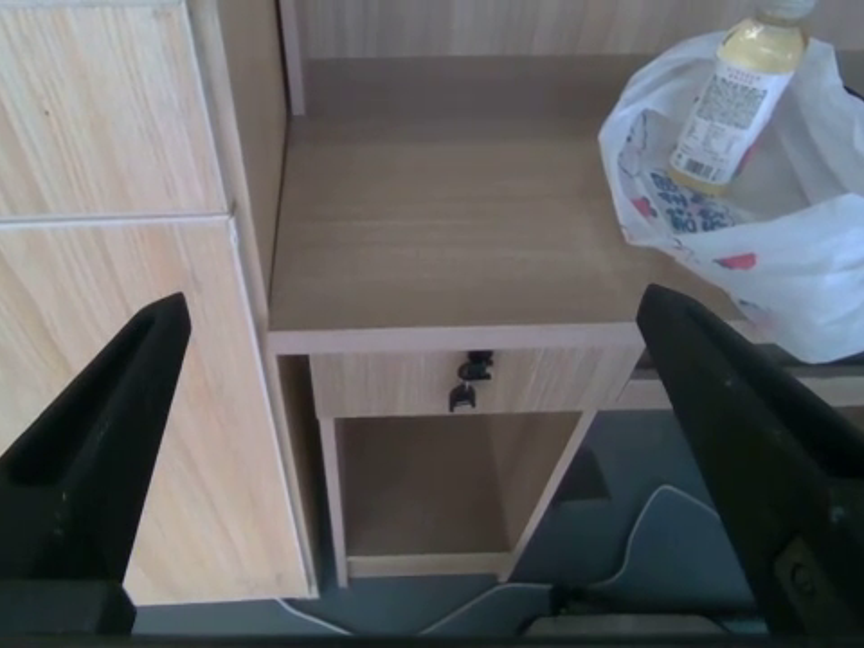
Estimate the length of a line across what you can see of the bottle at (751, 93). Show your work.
Real size ~ 6.0 cm
Endpoints: (713, 73), (775, 107)
Apparent size = sqrt((775 - 713)**2 + (107 - 73)**2) = 71 px
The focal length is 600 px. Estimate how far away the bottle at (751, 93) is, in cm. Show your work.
Depth = focal length * real size / apparent size = 600 * 6.0 / 71 = 50.7 cm
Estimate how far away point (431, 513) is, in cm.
101.9
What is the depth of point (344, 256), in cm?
54.1
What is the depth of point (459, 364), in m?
0.533
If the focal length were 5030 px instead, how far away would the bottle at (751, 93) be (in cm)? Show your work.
Depth = focal length * real size / apparent size = 5030 * 6.0 / 71 = 425.1 cm
